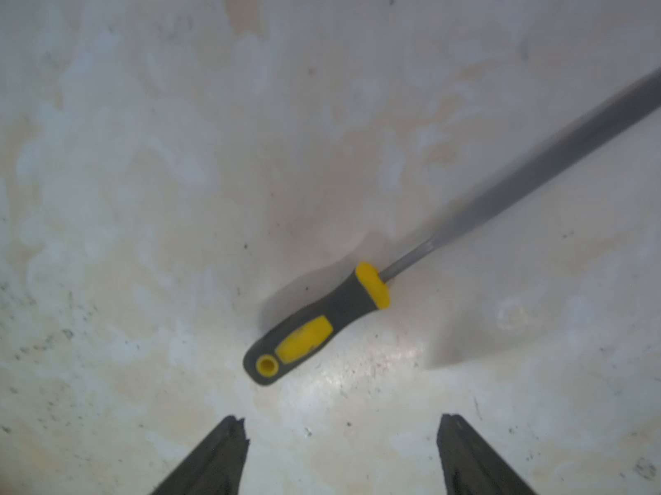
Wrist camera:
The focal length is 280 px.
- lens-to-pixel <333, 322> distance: 10.0 cm
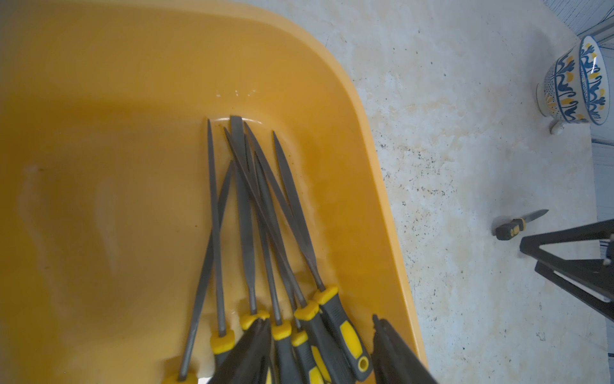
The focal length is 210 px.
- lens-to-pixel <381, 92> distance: 20.3 cm
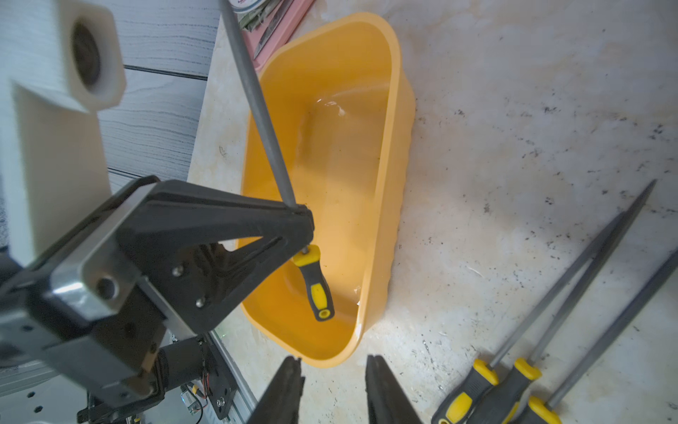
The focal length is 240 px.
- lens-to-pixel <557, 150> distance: 15.0 cm
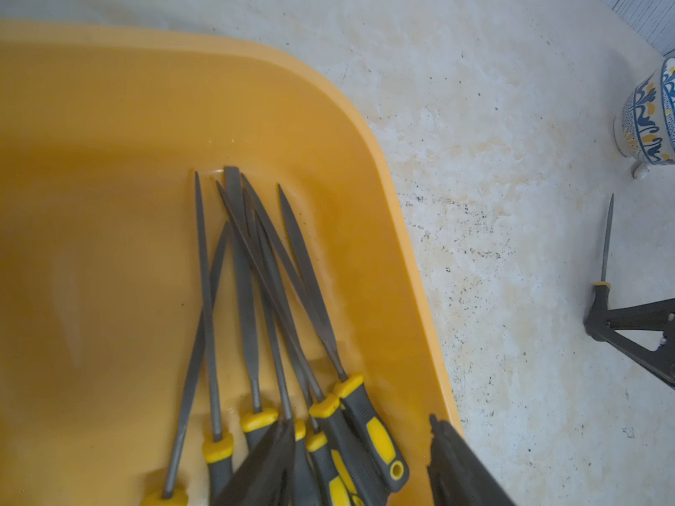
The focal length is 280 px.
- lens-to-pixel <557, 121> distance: 30.8 cm
